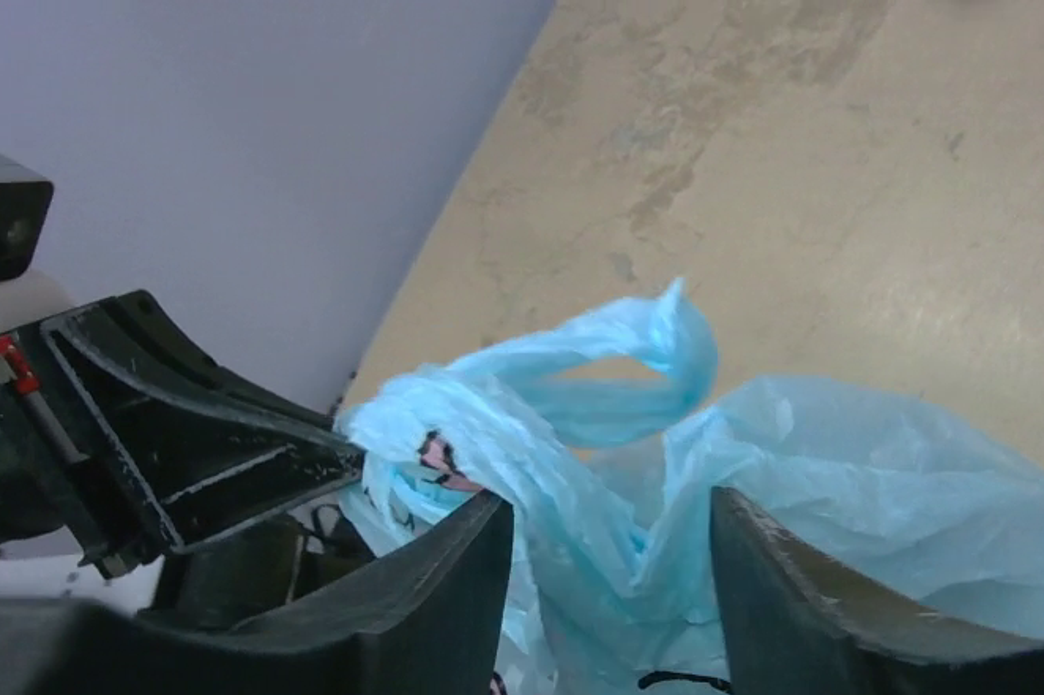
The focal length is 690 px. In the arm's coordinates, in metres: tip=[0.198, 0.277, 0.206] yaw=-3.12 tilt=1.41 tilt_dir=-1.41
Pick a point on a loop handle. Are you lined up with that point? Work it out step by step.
Loop handle: pixel (630, 339)
Spot straight below the gripper: (937, 640)
Error right in the picture ≈ -0.010 m
Error up in the picture ≈ 0.059 m
Picture right, in the arm's axes = (cos(yaw), sin(yaw)) = (cos(-3.12), sin(-3.12)) = (-1.000, -0.022)
Picture up, in the arm's axes = (-sin(yaw), cos(yaw)) = (0.022, -1.000)
Move = error right × picture right + error up × picture up = -0.010 × (-1.000, -0.022) + 0.059 × (0.022, -1.000) = (0.011, -0.059) m
Goal = tip + move = (0.198, 0.277) + (0.011, -0.059) = (0.209, 0.218) m
Length of the move = √(0.011² + (-0.059)²) = 0.060 m
Lined up (within 0.02 m)? 0.060 ≥ 0.02, so no
